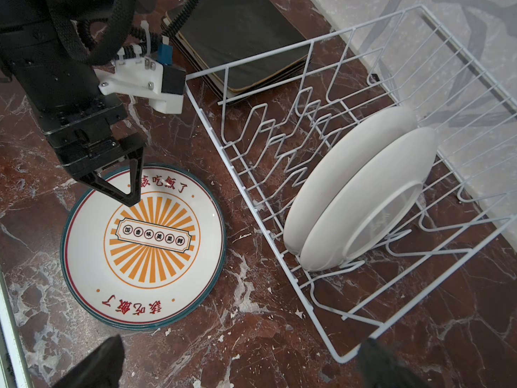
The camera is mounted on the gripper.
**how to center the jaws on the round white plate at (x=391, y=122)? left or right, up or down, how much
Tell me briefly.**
Roughly 14.4cm to the right and 5.8cm up.

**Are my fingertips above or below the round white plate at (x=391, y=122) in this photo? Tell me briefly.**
In the photo, the fingertips are below the round white plate at (x=391, y=122).

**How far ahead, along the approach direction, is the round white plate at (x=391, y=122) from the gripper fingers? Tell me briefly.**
16.7cm.

